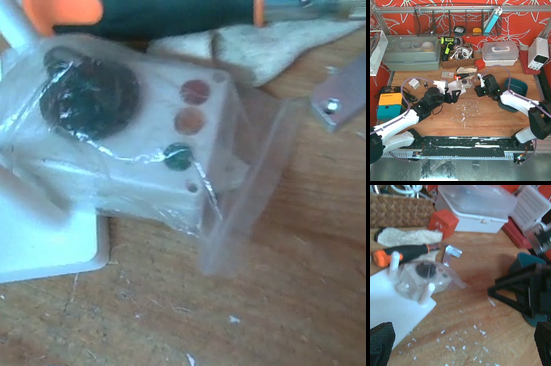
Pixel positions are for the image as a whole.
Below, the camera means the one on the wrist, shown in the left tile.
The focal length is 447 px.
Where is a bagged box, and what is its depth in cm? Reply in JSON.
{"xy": [136, 138], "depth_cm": 16.9}
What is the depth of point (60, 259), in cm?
19.6
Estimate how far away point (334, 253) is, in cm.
18.7
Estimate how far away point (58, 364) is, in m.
0.20
